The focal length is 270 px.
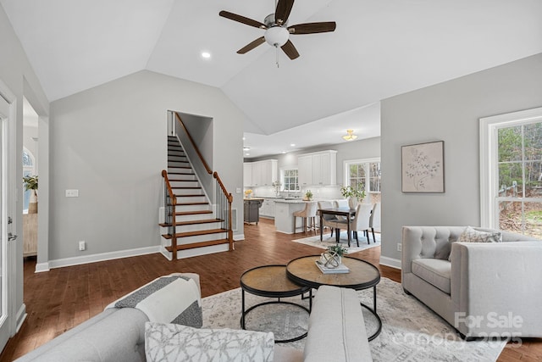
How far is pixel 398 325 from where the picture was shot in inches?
93.5

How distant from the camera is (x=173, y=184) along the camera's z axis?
20.0 ft

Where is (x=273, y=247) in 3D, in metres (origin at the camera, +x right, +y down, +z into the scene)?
(0.06, 1.34, 5.46)

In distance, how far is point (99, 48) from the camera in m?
3.11

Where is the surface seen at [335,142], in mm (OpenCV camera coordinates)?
(2020, -1188, 8375)

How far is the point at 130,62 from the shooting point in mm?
4059

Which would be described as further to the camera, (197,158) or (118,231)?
(197,158)

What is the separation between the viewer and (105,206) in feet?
15.0

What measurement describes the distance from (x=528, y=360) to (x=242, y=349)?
7.73 ft

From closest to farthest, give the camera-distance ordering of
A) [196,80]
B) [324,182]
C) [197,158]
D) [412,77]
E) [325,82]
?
[412,77] → [325,82] → [196,80] → [197,158] → [324,182]

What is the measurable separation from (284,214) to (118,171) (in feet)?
13.2

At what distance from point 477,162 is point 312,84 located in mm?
2660

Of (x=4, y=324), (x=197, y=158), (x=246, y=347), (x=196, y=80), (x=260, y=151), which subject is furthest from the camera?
(x=260, y=151)

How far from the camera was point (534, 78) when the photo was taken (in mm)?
2818

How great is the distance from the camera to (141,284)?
11.3 ft

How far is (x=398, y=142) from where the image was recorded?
4.05 metres

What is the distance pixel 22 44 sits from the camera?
2.40 m

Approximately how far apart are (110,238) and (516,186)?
5804mm

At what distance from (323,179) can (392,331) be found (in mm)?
6562

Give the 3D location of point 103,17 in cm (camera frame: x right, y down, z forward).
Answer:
(-159, -155, 255)

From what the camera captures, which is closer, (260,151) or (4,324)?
(4,324)

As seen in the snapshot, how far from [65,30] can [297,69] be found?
3.09 meters

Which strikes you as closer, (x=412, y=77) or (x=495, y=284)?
(x=495, y=284)
